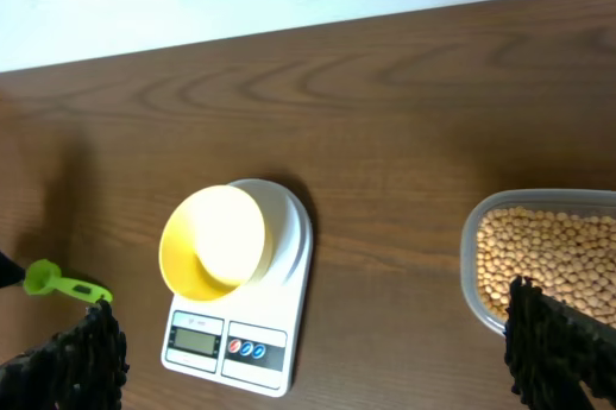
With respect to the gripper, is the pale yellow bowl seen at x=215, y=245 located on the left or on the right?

Left, no doubt.

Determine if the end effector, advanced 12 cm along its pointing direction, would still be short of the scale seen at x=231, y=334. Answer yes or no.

Yes.

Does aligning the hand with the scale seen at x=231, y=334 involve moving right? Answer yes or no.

No.

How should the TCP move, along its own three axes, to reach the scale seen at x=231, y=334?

Shift 3.0 in left, 9.1 in down and 9.2 in forward.

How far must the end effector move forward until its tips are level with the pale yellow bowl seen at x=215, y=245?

Around 11.5 in to go.

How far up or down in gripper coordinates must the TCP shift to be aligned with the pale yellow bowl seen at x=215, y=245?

It's 6.2 in down in the gripper's frame.

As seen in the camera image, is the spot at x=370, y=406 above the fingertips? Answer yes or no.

No.

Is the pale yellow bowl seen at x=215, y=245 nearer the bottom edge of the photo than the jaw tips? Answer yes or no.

No.

